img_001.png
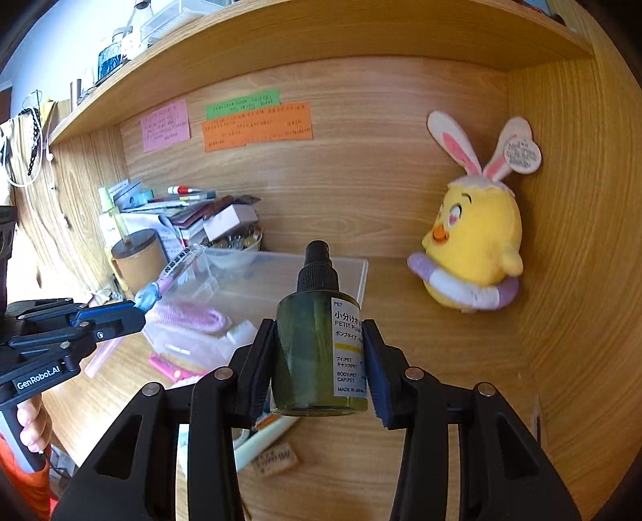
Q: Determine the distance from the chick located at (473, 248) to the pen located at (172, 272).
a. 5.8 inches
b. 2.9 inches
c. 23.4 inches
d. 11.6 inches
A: d. 11.6 inches
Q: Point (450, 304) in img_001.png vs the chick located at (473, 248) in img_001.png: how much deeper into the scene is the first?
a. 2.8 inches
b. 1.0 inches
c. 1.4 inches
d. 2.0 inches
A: d. 2.0 inches
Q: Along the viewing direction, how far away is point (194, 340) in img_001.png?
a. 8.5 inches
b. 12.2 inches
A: a. 8.5 inches
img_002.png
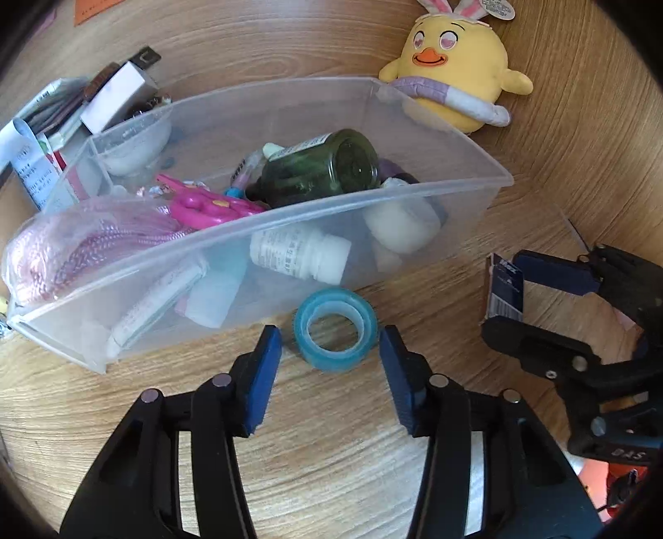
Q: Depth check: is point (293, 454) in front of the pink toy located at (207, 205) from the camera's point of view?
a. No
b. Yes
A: b. Yes
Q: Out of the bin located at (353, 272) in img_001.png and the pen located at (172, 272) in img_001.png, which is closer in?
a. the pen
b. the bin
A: a. the pen
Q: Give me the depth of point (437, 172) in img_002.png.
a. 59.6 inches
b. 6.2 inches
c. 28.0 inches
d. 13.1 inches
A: b. 6.2 inches
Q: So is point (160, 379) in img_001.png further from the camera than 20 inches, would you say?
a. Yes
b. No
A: b. No
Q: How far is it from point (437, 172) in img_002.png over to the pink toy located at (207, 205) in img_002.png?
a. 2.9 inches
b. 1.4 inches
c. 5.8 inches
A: c. 5.8 inches
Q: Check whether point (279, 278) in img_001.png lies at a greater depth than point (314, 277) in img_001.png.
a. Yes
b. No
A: a. Yes
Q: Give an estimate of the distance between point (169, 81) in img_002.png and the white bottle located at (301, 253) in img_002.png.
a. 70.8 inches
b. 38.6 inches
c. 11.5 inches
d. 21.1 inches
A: c. 11.5 inches
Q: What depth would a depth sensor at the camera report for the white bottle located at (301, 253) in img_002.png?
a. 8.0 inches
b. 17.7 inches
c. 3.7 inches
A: c. 3.7 inches
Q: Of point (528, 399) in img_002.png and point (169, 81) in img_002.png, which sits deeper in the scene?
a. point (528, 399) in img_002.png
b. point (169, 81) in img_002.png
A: b. point (169, 81) in img_002.png
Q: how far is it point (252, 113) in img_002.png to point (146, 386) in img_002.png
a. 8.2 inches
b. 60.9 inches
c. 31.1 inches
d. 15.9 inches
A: a. 8.2 inches
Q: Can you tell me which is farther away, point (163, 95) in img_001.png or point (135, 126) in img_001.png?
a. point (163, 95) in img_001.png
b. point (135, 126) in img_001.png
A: b. point (135, 126) in img_001.png
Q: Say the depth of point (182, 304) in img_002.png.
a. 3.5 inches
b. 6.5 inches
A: a. 3.5 inches
